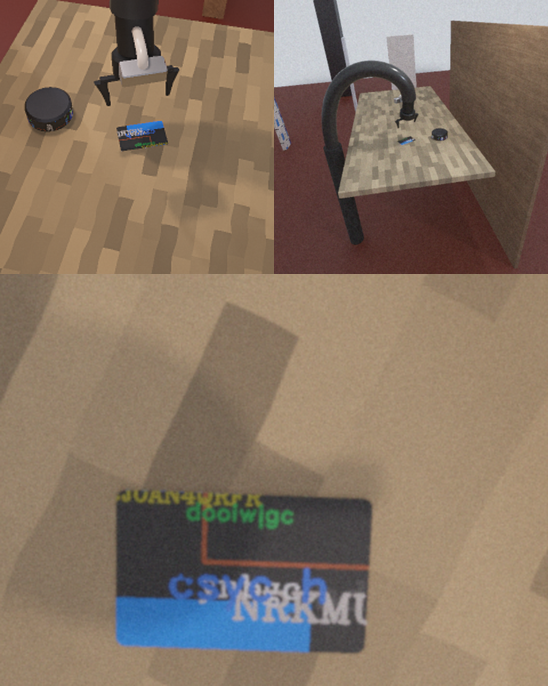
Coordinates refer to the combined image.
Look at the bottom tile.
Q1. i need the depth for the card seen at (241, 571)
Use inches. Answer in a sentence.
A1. I'd estimate 7.8 inches.

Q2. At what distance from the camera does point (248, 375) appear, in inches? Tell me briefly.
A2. Roughly 7.7 inches.

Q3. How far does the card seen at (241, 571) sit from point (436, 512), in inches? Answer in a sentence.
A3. They're about 2.7 inches apart.

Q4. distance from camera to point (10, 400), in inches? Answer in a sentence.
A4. The depth is 7.7 inches.

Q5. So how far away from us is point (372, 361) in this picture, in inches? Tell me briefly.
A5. Roughly 7.6 inches from the viewpoint.

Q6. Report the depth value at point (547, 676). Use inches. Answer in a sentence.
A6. I'd say 7.9 inches.

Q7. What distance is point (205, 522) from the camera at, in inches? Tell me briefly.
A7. Maybe 7.8 inches.

